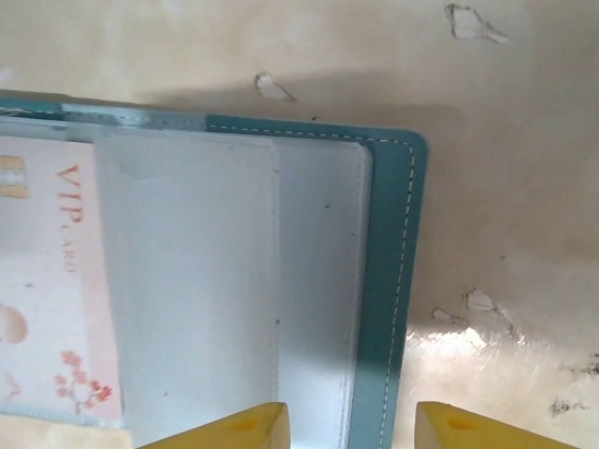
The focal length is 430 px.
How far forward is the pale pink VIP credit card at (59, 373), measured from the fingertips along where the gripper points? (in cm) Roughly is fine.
4 centimetres
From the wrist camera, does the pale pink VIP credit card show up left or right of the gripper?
left
